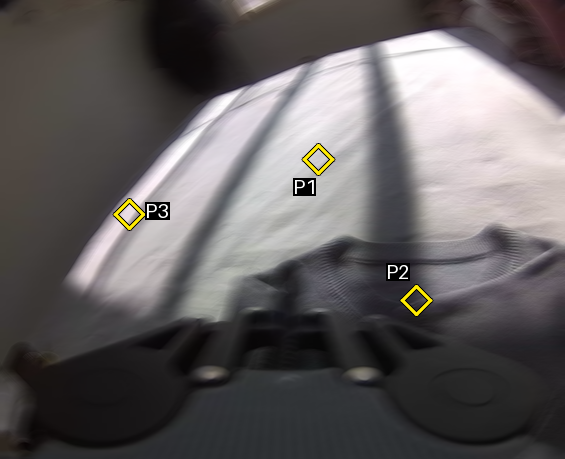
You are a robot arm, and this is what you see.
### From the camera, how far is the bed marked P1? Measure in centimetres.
40.0 cm.

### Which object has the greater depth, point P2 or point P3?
Point P3.

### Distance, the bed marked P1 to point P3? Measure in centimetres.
62.1 cm.

